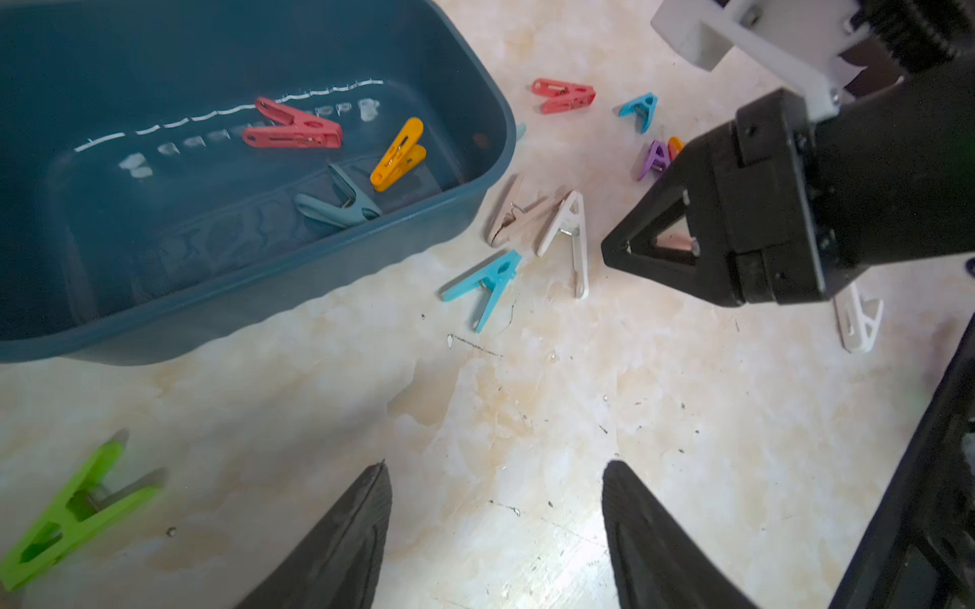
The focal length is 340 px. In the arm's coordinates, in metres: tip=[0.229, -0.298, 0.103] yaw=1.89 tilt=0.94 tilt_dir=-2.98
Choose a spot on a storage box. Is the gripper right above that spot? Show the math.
Storage box: at (263, 300)
Going straight down, the gripper lands at: (451, 479)
Gap right in the picture: about -0.095 m
Gap up in the picture: about 0.072 m
Picture right, in the arm's axes = (cos(yaw), sin(yaw)) = (cos(1.89), sin(1.89)) = (-0.314, 0.949)
Picture up, in the arm's axes = (-sin(yaw), cos(yaw)) = (-0.949, -0.314)
Move = gap right * picture right + gap up * picture up = -0.095 * (-0.314, 0.949) + 0.072 * (-0.949, -0.314) = (-0.038, -0.113) m
New position = tip + move = (0.229, -0.298) + (-0.038, -0.113) = (0.191, -0.411) m
Distance to move = sqrt((-0.038)^2 + (-0.113)^2) = 0.119 m
Lined up (within 0.02 m)? 0.119 >= 0.02, so no
